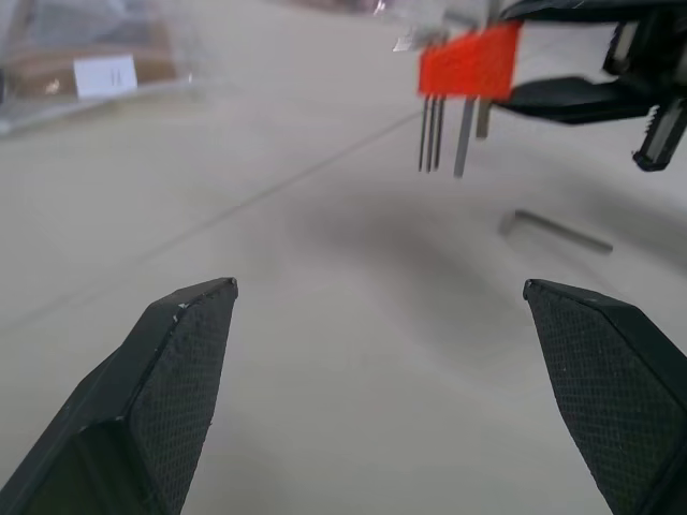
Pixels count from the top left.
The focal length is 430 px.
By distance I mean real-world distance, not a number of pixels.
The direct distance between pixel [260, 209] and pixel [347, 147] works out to 8.9 cm.
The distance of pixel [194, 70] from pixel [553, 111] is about 29.2 cm.
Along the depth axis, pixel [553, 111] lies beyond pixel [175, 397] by 13.4 cm.
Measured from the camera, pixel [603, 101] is 19.6 cm away.
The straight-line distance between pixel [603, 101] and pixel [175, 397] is 22.0 cm.
